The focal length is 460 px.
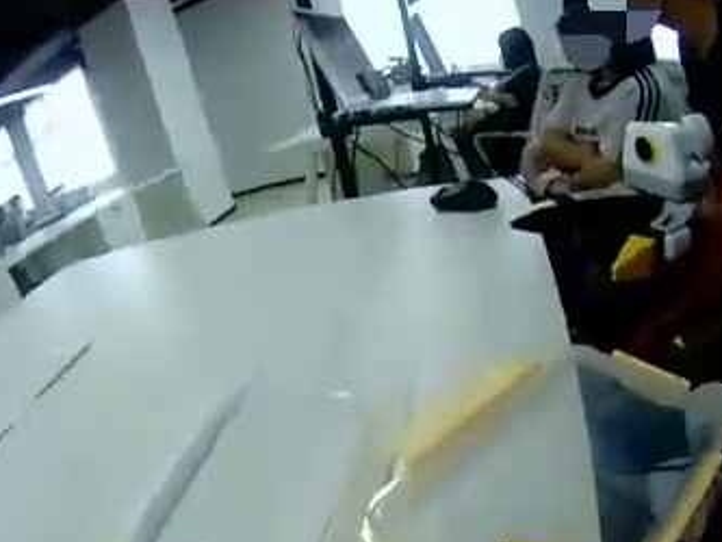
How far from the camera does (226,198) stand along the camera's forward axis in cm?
458.9

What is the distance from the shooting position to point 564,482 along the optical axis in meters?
0.204

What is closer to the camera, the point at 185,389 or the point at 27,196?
the point at 185,389

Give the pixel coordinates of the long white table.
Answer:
(187, 386)

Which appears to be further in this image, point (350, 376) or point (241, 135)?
point (241, 135)

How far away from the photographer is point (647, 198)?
35.4 centimetres

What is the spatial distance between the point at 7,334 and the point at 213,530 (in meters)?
0.814

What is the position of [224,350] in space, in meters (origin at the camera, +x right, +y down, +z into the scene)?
(-0.134, 0.075, 0.429)

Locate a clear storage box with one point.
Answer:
(523, 473)

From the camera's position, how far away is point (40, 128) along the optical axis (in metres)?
4.812

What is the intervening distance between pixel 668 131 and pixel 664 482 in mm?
287

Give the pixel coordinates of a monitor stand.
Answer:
[404, 9]

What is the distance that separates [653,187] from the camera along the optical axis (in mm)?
342

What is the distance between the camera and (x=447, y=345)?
34.9cm

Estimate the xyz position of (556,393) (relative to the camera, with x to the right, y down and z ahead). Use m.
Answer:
(0.127, 0.076, 0.269)

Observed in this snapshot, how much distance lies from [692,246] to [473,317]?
0.202 meters

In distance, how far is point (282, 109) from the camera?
4.720 meters

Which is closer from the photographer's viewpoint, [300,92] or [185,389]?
[185,389]

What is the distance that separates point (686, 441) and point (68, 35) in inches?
220.02

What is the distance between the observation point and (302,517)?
0.739ft
